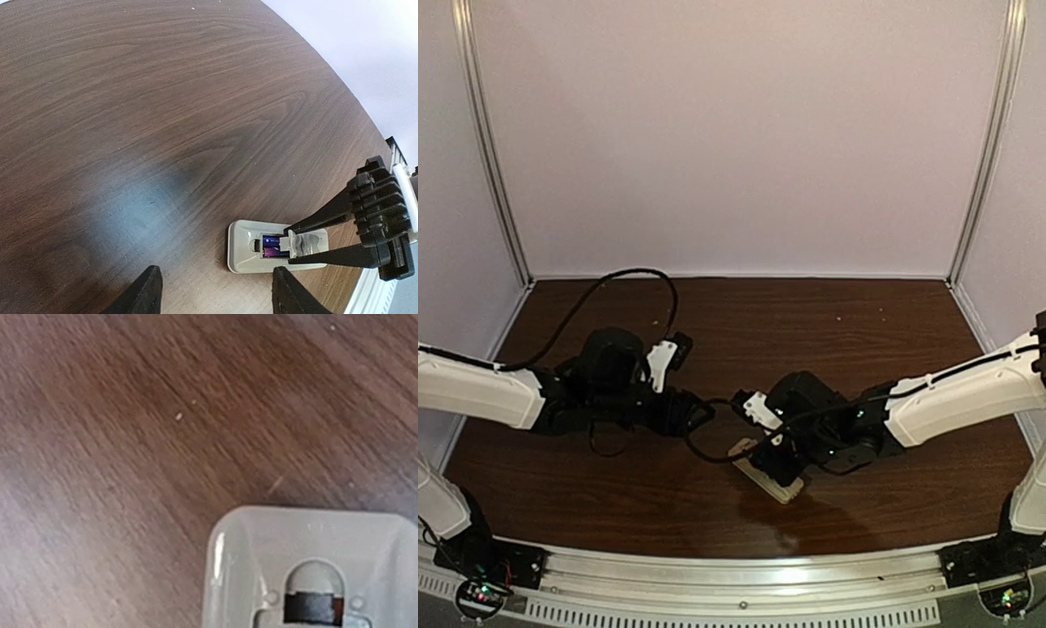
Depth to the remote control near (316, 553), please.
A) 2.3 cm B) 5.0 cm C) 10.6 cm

C) 10.6 cm

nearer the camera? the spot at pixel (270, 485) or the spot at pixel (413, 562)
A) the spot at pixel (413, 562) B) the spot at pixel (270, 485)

A) the spot at pixel (413, 562)

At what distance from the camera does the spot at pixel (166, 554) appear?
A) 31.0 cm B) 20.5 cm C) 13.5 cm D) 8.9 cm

C) 13.5 cm

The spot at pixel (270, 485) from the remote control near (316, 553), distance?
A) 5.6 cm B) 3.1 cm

B) 3.1 cm

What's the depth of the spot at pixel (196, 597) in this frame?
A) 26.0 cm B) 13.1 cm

B) 13.1 cm

